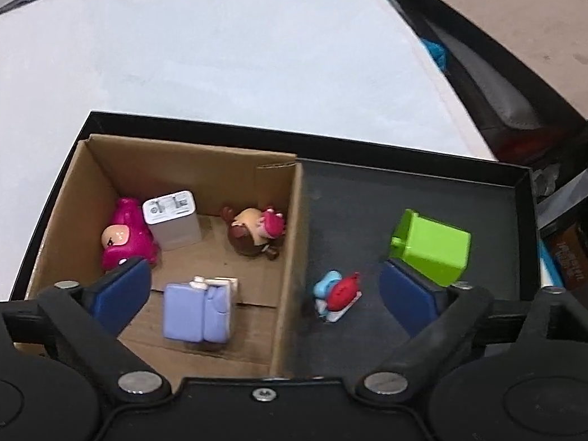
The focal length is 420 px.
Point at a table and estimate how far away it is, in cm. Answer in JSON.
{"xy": [141, 61], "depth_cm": 42.9}
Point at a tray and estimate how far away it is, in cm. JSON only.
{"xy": [528, 229], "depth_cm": 28.6}
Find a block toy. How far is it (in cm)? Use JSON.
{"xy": [197, 311], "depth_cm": 24.3}
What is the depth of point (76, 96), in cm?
40.8
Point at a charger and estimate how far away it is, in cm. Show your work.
Location: (171, 221)
Edges: (150, 227), (196, 214)
Span in the image = √((196 - 150)² + (227 - 214)²) = 48 px
Physical span ≈ 3.2 cm
Depth = focal length × physical span / span in the image = 420 × 3.2 / 48 = 28.0 cm
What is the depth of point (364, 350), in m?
0.27
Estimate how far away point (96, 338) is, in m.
0.07
